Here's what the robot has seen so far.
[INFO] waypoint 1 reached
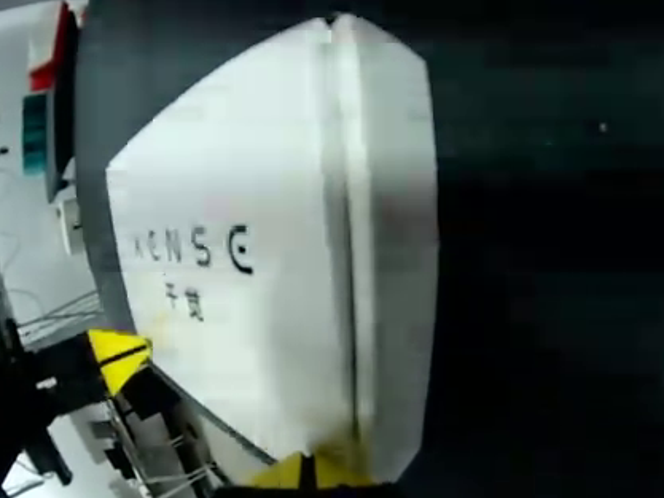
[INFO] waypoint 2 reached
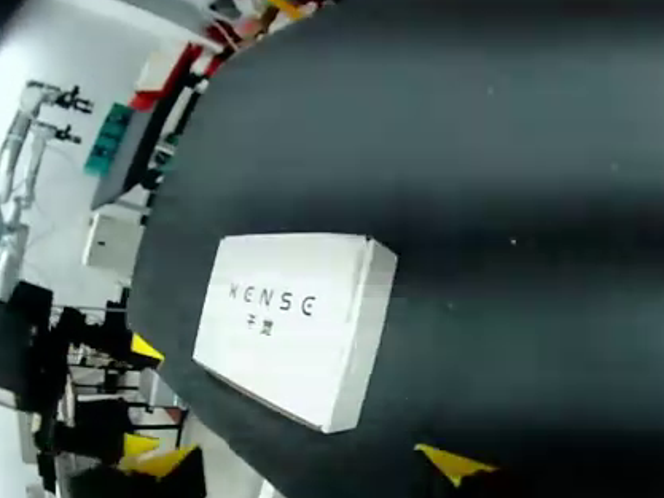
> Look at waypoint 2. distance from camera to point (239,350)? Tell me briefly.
That's 29.5 cm.
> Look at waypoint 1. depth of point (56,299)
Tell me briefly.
Approximately 211.9 cm.
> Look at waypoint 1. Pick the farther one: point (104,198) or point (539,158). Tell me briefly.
Point (104,198) is more distant.
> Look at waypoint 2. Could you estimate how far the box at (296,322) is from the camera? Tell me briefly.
Maybe 26.0 cm.
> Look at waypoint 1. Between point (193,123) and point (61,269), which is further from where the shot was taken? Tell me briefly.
Point (61,269) is the more distant one.
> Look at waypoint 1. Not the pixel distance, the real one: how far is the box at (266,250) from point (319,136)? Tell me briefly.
Approximately 3.2 cm.
